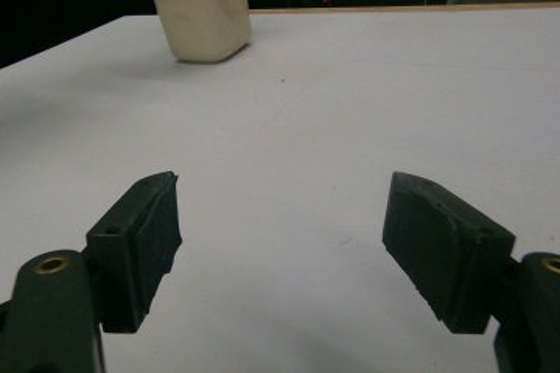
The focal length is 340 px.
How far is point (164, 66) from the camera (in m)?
0.40
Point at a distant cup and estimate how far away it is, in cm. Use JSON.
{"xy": [204, 28], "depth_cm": 34.6}
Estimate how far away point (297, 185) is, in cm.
19.8
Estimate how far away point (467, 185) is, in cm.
17.4
